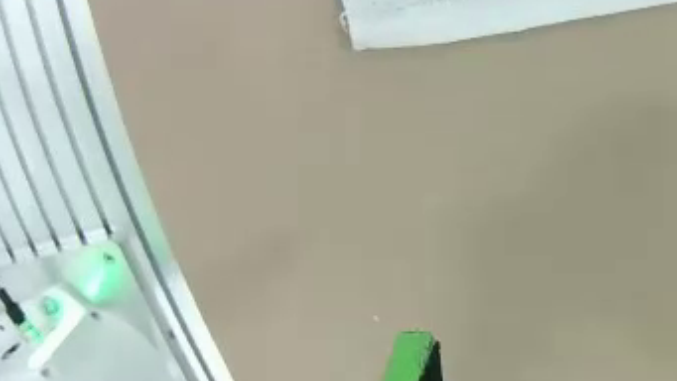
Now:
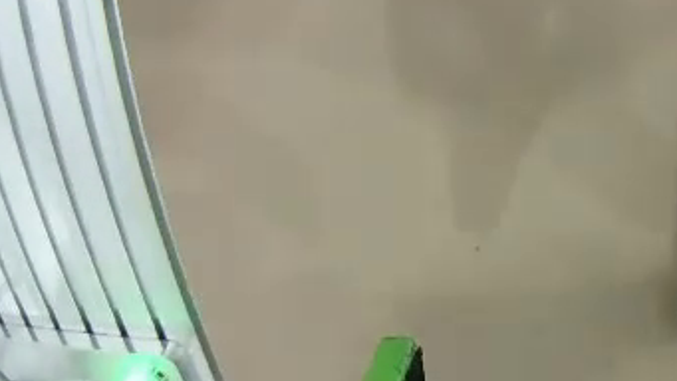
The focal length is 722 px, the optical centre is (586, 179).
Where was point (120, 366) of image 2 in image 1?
[79, 259]
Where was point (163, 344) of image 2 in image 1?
[107, 229]
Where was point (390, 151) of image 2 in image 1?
out of view
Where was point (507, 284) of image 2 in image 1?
[255, 24]
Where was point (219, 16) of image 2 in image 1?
out of view
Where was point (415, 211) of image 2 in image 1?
out of view
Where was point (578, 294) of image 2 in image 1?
[290, 22]
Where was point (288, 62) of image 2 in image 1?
out of view
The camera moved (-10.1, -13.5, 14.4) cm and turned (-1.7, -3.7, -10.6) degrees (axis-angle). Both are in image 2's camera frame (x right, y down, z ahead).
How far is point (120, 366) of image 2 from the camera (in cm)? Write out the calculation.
Same point in image 1: (79, 259)
Lens distortion: too large to triangulate
Depth by eye: about 35.8 cm
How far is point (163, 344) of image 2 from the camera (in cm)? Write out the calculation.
Same point in image 1: (107, 229)
Lens distortion: too large to triangulate
Depth by eye: about 36.3 cm
